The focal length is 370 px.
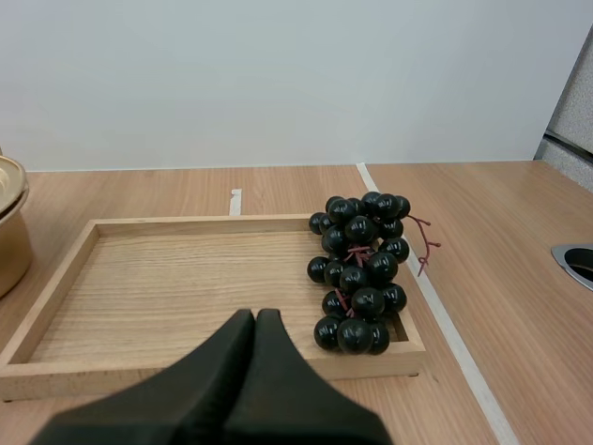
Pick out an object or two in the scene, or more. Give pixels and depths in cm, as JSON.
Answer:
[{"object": "wooden tray", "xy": [182, 281], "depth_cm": 29.9}]

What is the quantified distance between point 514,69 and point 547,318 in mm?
318

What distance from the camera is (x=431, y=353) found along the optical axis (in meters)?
0.252

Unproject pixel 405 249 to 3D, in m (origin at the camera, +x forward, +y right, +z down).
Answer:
(0.268, 0.081, 0.020)

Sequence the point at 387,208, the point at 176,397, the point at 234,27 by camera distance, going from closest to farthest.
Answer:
the point at 176,397, the point at 387,208, the point at 234,27

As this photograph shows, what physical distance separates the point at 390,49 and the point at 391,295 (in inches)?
12.07

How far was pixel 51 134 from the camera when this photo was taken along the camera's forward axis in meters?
0.439

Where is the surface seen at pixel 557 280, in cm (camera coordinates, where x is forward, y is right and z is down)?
(31.9, 23.2, 5.1)

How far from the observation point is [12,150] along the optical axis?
0.445 metres

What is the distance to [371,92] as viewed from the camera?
0.444 meters

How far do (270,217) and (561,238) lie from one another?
298 mm

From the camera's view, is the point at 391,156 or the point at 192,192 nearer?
the point at 192,192

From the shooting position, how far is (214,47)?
0.401m

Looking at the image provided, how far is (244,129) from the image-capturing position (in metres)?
0.455

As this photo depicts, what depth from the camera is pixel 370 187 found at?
447 millimetres

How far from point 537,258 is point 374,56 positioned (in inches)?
10.86

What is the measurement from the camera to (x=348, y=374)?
0.233 meters

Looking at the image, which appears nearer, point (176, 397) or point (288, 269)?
point (176, 397)
